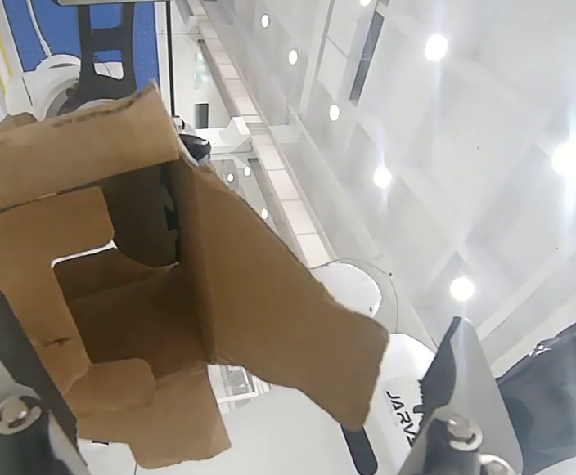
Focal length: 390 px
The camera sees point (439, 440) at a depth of 0.08 m.
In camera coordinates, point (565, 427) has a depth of 0.47 m.
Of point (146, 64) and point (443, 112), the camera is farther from point (443, 112).
